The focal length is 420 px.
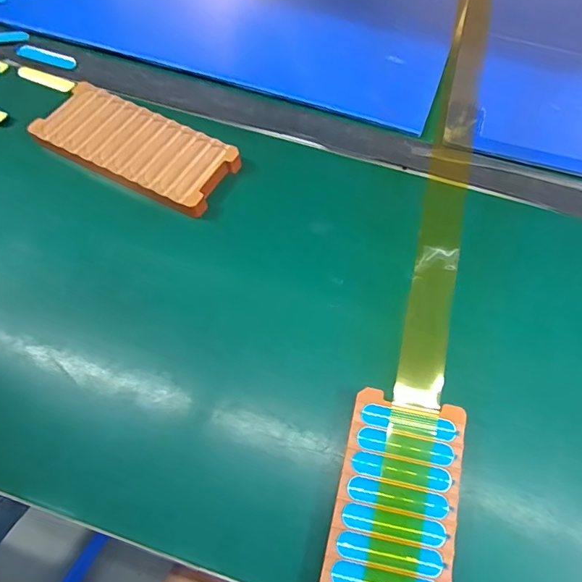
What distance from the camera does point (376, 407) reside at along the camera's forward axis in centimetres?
26.8

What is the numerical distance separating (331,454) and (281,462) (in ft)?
0.109

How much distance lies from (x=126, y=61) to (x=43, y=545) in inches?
37.81

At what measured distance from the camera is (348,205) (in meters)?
0.365

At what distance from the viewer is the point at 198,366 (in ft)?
1.023

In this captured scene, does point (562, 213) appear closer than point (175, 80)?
Yes

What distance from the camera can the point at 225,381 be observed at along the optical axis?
1.004 ft

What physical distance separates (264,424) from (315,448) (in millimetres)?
38

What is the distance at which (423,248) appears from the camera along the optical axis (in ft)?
1.001

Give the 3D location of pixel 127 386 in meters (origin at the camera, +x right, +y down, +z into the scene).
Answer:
(-0.112, 0.068, 0.303)

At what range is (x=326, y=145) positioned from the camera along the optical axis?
404 mm

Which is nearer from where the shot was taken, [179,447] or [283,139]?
[179,447]

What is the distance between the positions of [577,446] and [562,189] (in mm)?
232

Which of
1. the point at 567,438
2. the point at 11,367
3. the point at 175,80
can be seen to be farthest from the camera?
the point at 175,80

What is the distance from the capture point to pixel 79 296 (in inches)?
13.45

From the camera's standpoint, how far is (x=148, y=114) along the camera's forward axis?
41.4cm

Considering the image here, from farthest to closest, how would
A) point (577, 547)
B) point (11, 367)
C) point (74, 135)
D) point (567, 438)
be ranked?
point (74, 135)
point (11, 367)
point (567, 438)
point (577, 547)

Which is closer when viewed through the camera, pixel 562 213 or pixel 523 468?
pixel 523 468

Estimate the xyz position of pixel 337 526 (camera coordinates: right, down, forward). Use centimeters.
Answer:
(2.9, 14.1, 23.6)

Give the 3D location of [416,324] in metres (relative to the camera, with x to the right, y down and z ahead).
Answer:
(0.087, 0.024, 0.277)

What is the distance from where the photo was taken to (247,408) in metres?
0.292

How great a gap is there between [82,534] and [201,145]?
38.46 inches

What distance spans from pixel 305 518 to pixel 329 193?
0.259 metres
